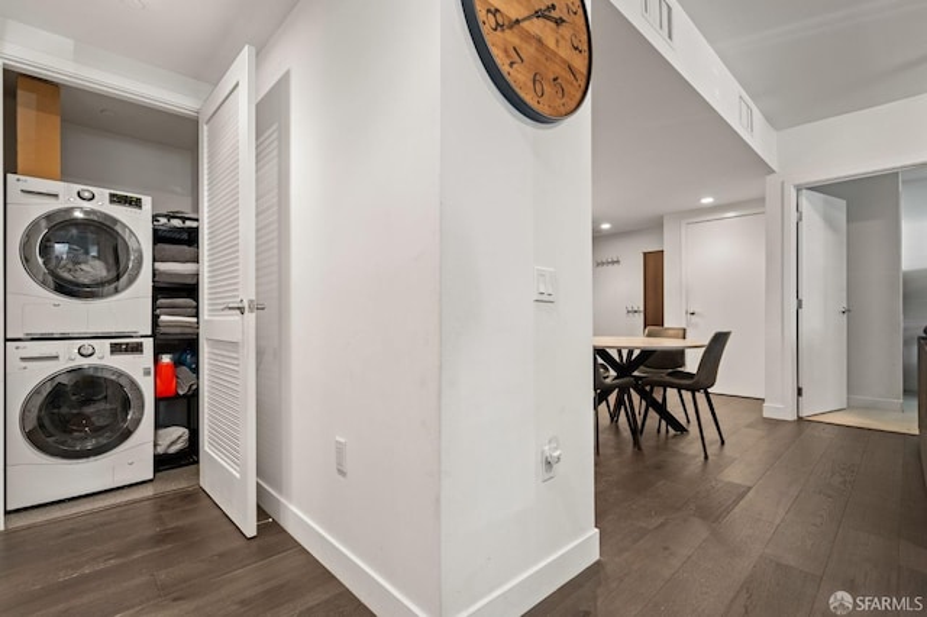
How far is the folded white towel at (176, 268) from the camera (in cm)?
281.8
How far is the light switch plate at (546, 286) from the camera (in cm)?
146.4
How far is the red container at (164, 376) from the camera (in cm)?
273.8
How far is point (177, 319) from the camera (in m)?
2.790
